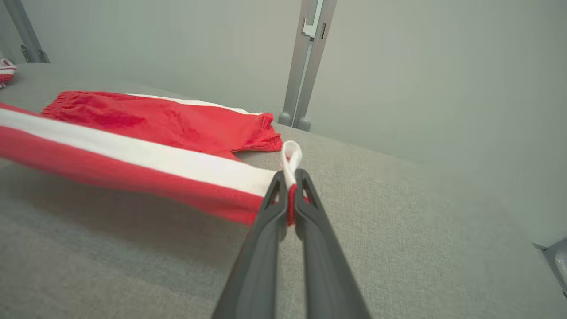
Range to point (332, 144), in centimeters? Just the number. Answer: 39.5
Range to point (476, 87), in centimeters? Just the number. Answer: 53.0
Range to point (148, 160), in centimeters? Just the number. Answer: 13.9
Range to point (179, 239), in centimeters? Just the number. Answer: 20.8
